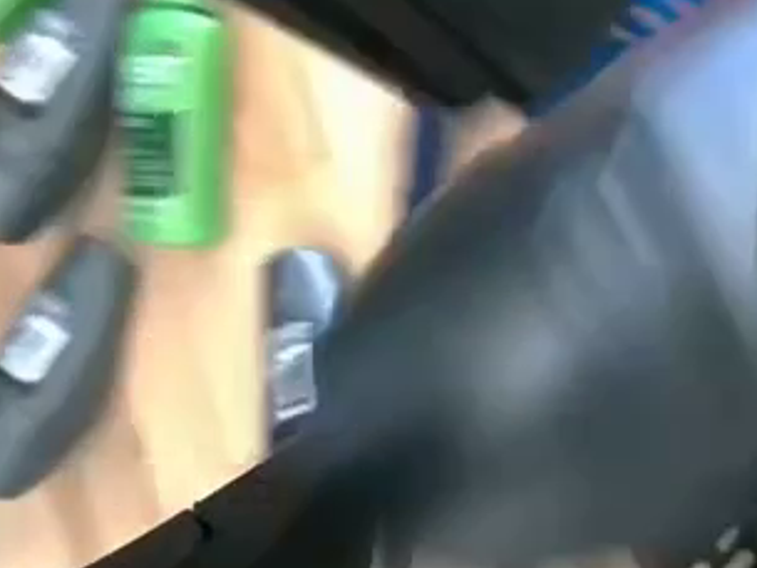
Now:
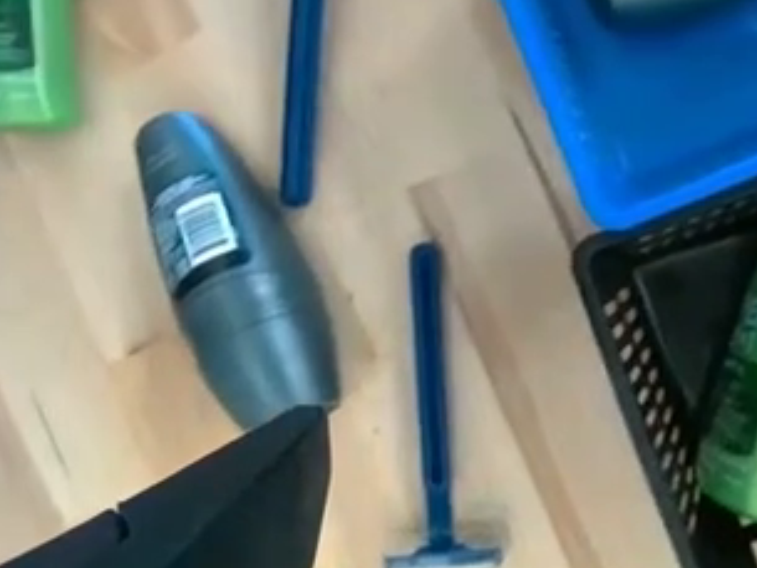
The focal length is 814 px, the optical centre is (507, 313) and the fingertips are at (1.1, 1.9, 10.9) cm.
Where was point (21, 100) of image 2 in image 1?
[171, 223]
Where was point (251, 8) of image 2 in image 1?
[379, 141]
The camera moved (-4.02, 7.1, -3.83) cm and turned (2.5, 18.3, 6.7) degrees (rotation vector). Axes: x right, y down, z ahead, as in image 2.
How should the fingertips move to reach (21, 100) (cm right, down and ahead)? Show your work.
In image 1: (171, 223)
Lens distortion: small
With the camera's turn undone = (171, 223) rotated by (-2.5, -18.3, -6.7) degrees = (-200, 309)
Disparity in x = -200 - 21 = -221 px
Pixels from centre = -200 - 507 = -707 px
Depth = (focal length * move right - pixels from centre * move ahead) / disparity = (814 * (-4.02) - (-707) * (-3.83)) / (-221) = (-3272.28 - 2707.81) / (-221) = -5980.09 / (-221) = 27.1 cm
Right of the camera ≈ -16.4 cm
Down from the camera ≈ -7.2 cm
Offset = (right, down, depth) - fingertips = (-16.4, -7.2, 27.1) - (1.1, 1.9, 10.9) = (-17.5, -9.1, 16.2) cm
Between the fingers? no
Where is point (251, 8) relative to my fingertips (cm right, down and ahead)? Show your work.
In image 1: (379, 141)
Lens distortion: small
With the camera's turn undone = (379, 141) rotated by (-2.5, -18.3, -6.7) degrees = (71, 195)
Disparity in y = 195 - 8 = 187 px
Pixels from centre = 195 - 313 = -118 px
Depth = (focal length * move down - pixels from centre * move ahead) / disparity = (814 * 7.1 - (-118) * (-3.83)) / 187 = (5779.4 - 451.94) / 187 = 5327.46 / 187 = 28.5 cm
Right of the camera = (x - centre x) * depth / focal length = (251 - 507) * 28.5 / 814 = -9.0 cm
Down from the camera = (y - centre y) * depth / focal length = (8 - 313) * 28.5 / 814 = -10.7 cm
Offset = (right, down, depth) - fingertips = (-9.0, -10.7, 28.5) - (1.1, 1.9, 10.9) = (-10.1, -12.6, 17.6) cm
Between the fingers? no
